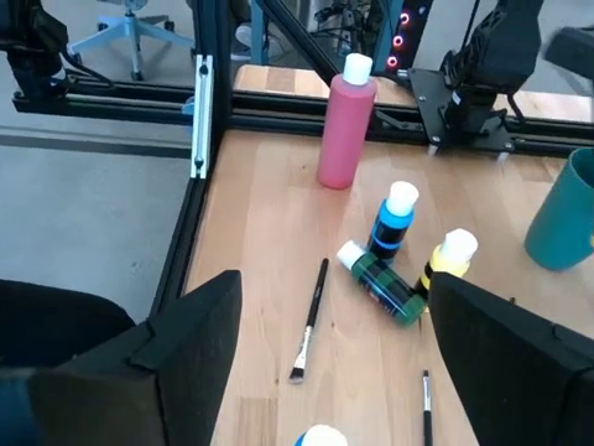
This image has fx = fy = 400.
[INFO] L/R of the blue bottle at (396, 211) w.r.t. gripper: Right
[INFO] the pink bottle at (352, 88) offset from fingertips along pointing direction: 34.4 cm
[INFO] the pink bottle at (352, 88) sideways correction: Right: 4.0 cm
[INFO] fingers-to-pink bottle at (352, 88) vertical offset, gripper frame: Up: 3.6 cm
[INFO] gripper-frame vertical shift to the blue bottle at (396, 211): Down: 7.1 cm
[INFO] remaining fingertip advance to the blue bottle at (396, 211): 26.6 cm
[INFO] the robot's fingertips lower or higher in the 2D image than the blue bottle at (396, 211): Lower
